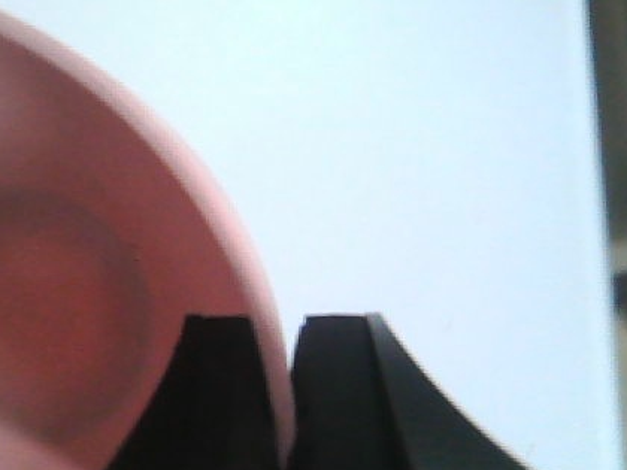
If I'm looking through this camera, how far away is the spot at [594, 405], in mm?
Approximately 587 millimeters.
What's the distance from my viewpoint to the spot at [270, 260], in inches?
Around 16.8 inches.
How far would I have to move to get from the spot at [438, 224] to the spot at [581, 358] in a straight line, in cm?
Around 16.9 centimeters, point to point.
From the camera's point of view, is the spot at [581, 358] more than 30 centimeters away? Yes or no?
yes
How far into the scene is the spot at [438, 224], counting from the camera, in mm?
I'd say 526 millimeters.
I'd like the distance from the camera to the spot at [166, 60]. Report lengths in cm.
Depth: 40.7 centimeters.
